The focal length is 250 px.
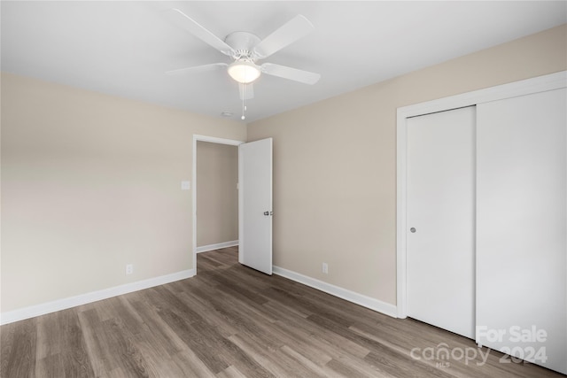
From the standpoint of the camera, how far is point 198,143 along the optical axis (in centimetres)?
502

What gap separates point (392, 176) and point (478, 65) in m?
1.15

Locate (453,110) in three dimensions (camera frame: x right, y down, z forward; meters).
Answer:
(1.53, -0.71, 2.24)

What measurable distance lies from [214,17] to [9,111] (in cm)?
242

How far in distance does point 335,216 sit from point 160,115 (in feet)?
8.94

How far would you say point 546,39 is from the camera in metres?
1.79

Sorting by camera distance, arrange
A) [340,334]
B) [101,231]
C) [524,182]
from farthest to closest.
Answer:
[101,231] → [340,334] → [524,182]

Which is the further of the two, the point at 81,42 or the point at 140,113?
the point at 140,113

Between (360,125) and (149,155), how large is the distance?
2.74 m

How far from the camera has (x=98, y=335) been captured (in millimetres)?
2246

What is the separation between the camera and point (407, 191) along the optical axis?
2.51 metres

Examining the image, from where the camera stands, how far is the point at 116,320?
2.49 metres

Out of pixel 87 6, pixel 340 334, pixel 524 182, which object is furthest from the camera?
pixel 340 334

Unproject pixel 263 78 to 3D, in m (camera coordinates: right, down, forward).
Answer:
(-0.21, -1.14, 2.56)

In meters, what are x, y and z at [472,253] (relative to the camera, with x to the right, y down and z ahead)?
(1.63, 0.56, 2.15)

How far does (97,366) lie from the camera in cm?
187

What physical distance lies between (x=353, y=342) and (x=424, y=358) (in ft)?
1.75

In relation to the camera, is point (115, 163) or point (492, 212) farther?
point (115, 163)

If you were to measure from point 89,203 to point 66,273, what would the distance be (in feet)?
2.60

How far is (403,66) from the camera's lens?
2.32 m

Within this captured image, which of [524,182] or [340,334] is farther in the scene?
[340,334]

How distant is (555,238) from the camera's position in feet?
5.80

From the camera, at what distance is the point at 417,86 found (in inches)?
94.7
